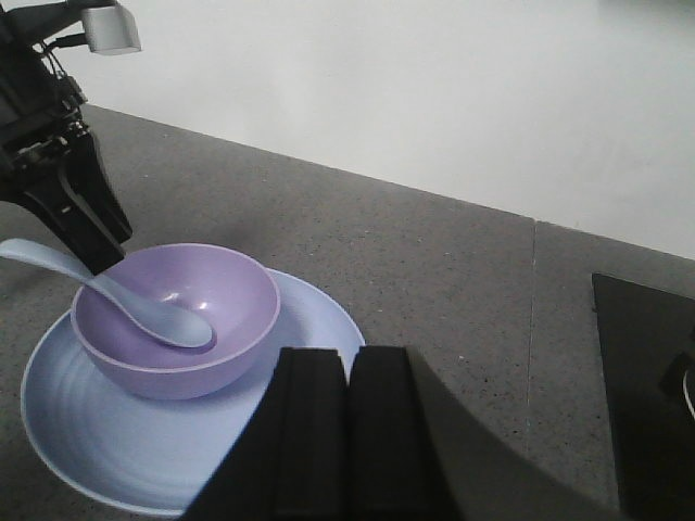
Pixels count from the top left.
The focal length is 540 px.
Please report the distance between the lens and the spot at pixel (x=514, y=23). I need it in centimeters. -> Approximately 59 centimeters.
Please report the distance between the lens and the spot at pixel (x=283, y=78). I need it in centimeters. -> Approximately 70 centimeters.
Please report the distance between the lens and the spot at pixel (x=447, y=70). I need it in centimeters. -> Approximately 63 centimeters.
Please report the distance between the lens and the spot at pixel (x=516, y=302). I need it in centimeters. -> Approximately 52 centimeters.
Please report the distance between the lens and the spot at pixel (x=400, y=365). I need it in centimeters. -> Approximately 11 centimeters.
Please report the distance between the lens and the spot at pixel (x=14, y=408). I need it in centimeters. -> Approximately 35 centimeters.
